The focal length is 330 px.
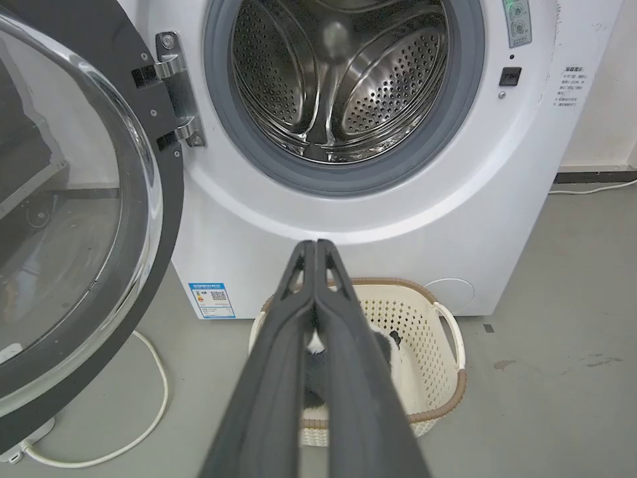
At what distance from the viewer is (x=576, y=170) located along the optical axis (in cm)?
100.6

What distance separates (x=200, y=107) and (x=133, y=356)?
0.533 m

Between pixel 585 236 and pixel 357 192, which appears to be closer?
pixel 357 192

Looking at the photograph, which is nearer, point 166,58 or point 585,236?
point 166,58

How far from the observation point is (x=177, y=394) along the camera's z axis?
23.66 inches

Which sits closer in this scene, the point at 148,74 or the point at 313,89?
the point at 148,74

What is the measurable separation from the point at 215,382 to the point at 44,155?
18.66 inches

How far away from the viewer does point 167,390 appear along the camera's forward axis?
1.974 feet

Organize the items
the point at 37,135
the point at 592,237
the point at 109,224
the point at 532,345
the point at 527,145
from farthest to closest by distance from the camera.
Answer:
the point at 592,237
the point at 532,345
the point at 527,145
the point at 109,224
the point at 37,135

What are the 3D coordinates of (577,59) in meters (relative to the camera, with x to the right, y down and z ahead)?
(0.298, -0.207, 0.348)

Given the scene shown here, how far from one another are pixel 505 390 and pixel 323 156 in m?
0.520

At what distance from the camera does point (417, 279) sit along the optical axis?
0.583 metres

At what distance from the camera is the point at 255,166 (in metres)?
0.478

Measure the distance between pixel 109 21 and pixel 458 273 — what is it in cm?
59.1

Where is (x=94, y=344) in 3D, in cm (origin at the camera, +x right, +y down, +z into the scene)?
(-19.6, 9.2, 28.4)

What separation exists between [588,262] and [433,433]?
0.613 meters

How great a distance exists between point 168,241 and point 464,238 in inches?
17.46

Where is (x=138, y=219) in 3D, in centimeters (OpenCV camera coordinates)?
(-18.7, -2.0, 33.6)

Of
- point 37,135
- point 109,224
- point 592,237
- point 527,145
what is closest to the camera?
point 37,135

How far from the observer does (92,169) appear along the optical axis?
0.325 m

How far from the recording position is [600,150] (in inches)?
38.21

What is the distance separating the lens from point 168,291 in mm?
798

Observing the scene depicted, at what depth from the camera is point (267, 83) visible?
418mm
